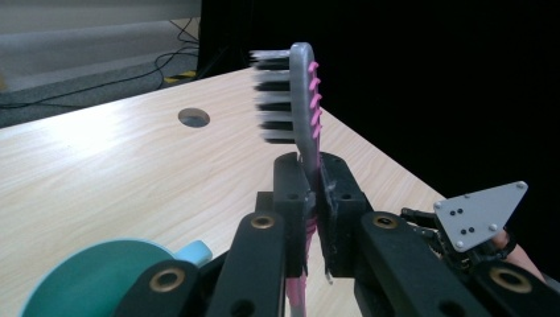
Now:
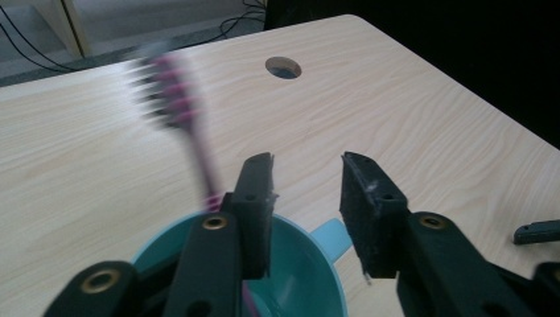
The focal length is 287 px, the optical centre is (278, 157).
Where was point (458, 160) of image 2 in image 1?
hidden
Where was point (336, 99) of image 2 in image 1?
[237, 143]
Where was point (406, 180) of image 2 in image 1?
hidden
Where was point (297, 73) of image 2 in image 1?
[207, 121]
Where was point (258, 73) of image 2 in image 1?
[171, 123]
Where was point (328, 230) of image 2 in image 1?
[190, 250]
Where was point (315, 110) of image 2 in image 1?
[218, 153]
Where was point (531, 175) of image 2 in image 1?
[387, 194]
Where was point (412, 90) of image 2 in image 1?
hidden
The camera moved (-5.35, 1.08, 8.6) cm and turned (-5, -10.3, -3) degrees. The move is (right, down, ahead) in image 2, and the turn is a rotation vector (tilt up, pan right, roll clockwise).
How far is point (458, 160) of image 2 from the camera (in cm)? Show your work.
Match in image 1: hidden, so can't triangulate
Estimated depth ≈ 34.0 cm
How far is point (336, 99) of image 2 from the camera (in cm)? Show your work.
Match in image 1: (237, 143)
Lens distortion: small
Without the rotation = (237, 143) rotated by (5, 10.3, 3) degrees = (290, 117)
Parallax in x = 290 − 336 = -46 px
Pixels from centre = 290 − 278 = 12 px
Depth = (focal length × move right − pixels from centre × move ahead) ÷ parallax = (287 × (-5.35) − 12 × 8.6) ÷ (-46) = (-1535.45 − 103.2) ÷ (-46) = -1638.65 ÷ (-46) = 35.6 cm
